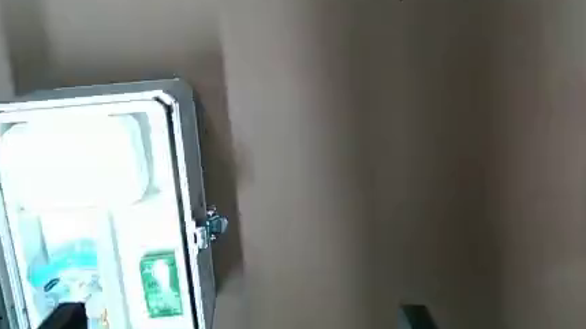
Input: I need the approach-axis distance from the fingertips to the silver case at 96,216. No need to be exact.
Output: Still 309 mm.
Input: Can you confirm the silver case at 96,216 lies to the right of the end effector? Reply YES or NO.
Output: NO
